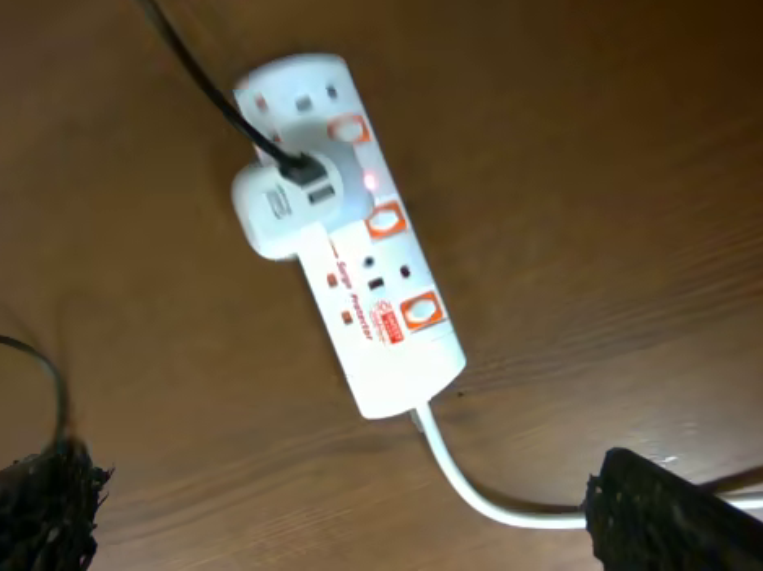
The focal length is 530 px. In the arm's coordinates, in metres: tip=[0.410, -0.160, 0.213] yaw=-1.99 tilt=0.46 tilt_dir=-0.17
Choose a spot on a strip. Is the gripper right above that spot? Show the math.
Strip: at (378, 311)
Where the gripper would land: (393, 345)
Error right in the picture ≈ -0.009 m
Error up in the picture ≈ 0.019 m
Picture right, in the arm's axes = (cos(yaw), sin(yaw)) = (cos(-1.99), sin(-1.99)) = (-0.407, -0.913)
Picture up, in the arm's axes = (-sin(yaw), cos(yaw)) = (0.913, -0.407)
Move = error right · picture right + error up · picture up = -0.009 · (-0.407, -0.913) + 0.019 · (0.913, -0.407) = (0.021, 0.000) m
New position = tip + move = (0.410, -0.160) + (0.021, 0.000) = (0.431, -0.160) m
Length of the move = √(0.021² + 0.000²) = 0.021 m
Lined up (within 0.02 m)? 0.021 ≥ 0.02, so no
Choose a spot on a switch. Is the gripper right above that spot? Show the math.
Switch: at (386, 220)
Where the gripper would land: (393, 345)
Error right in the picture ≈ -0.004 m
Error up in the picture ≈ 0.070 m
Picture right, in the arm's axes = (cos(yaw), sin(yaw)) = (cos(-1.99), sin(-1.99)) = (-0.407, -0.913)
Picture up, in the arm's axes = (-sin(yaw), cos(yaw)) = (0.913, -0.407)
Move = error right · picture right + error up · picture up = -0.004 · (-0.407, -0.913) + 0.070 · (0.913, -0.407) = (0.066, -0.025) m
New position = tip + move = (0.410, -0.160) + (0.066, -0.025) = (0.476, -0.185) m
Length of the move = √(0.066² + (-0.025)²) = 0.071 m
Lined up (within 0.02 m)? 0.071 ≥ 0.02, so no
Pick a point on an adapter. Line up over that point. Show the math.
Adapter: at (275, 209)
Where the gripper would land: (393, 345)
Error right in the picture ≈ -0.058 m
Error up in the picture ≈ 0.072 m
Picture right, in the arm's axes = (cos(yaw), sin(yaw)) = (cos(-1.99), sin(-1.99)) = (-0.407, -0.913)
Picture up, in the arm's axes = (-sin(yaw), cos(yaw)) = (0.913, -0.407)
Move = error right · picture right + error up · picture up = -0.058 · (-0.407, -0.913) + 0.072 · (0.913, -0.407) = (0.089, 0.024) m
New position = tip + move = (0.410, -0.160) + (0.089, 0.024) = (0.499, -0.136) m
Length of the move = √(0.089² + 0.024²) = 0.092 m
Already lined up (within 0.02 m)? 0.092 ≥ 0.02, so no
